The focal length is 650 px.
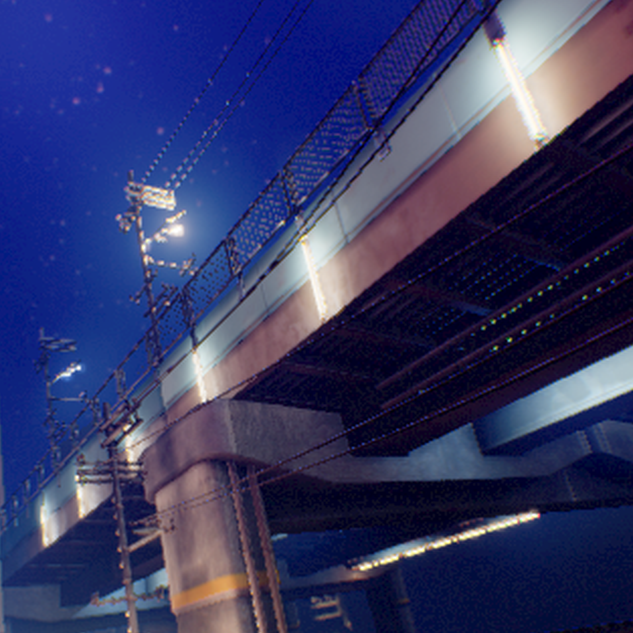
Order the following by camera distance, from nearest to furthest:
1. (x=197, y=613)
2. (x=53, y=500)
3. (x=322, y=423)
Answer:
(x=197, y=613) < (x=322, y=423) < (x=53, y=500)

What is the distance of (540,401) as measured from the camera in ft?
64.2

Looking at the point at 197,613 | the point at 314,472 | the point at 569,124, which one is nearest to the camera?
the point at 569,124

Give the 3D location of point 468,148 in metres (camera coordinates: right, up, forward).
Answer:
(2.30, 2.53, 11.35)

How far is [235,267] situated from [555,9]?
8.33m

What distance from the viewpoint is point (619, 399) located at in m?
18.4

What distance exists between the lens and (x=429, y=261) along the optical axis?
42.2ft

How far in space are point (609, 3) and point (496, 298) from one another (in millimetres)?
6012

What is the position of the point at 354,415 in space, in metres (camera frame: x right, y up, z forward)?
(0.94, -2.77, 17.44)

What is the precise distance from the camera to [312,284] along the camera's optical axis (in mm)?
13732

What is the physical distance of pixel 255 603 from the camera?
13.6 m

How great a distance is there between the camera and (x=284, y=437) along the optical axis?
16195mm

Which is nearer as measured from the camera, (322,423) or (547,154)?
(547,154)

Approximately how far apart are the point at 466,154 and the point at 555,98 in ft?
4.95

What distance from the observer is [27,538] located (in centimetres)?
2869

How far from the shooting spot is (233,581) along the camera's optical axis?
1385cm

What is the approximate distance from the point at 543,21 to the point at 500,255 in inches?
163

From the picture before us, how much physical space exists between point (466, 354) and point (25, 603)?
30.6 metres

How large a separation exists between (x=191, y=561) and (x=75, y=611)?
2456cm

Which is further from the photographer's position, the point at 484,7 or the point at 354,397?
the point at 354,397

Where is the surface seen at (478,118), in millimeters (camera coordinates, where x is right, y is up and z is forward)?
(2420, 2964, 11282)

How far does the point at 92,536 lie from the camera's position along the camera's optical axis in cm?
2693

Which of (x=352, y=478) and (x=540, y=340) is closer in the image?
(x=540, y=340)
